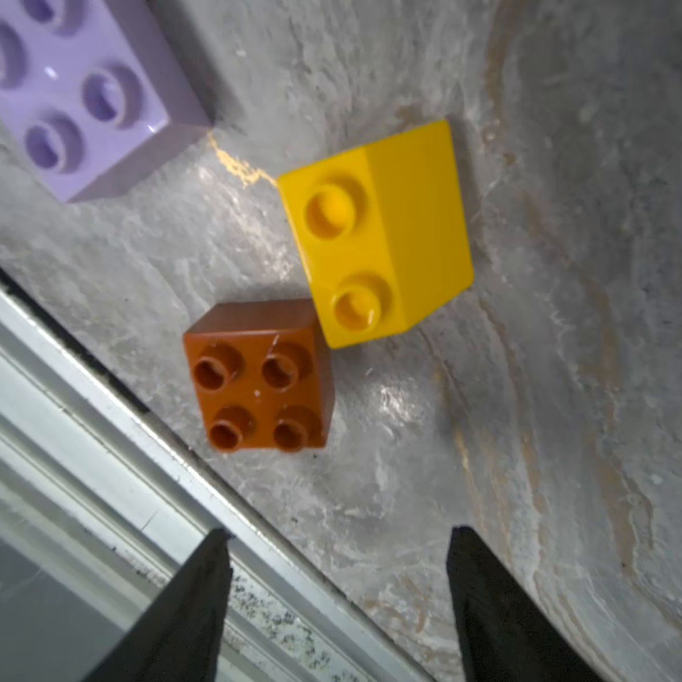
- Moving the yellow brick at [381, 236] only sideways to close the gap with the aluminium rail at [38, 378], does it go left or right?
= left
- Would pulling the aluminium rail at [38, 378] toward the yellow brick at [381, 236] mean dragging it to the left in the image?
= no
- Ranking the objects by how close they appear to the image's bottom edge, closest first, does the aluminium rail at [38, 378] rank above the yellow brick at [381, 236]?
= yes
